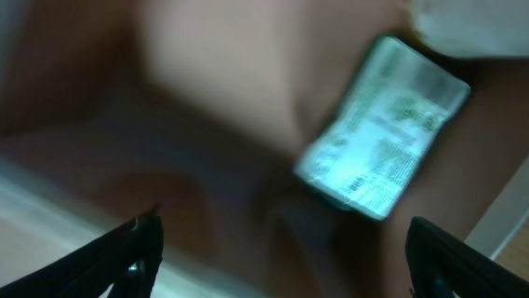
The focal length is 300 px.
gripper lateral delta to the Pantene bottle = Right: 6.6 centimetres
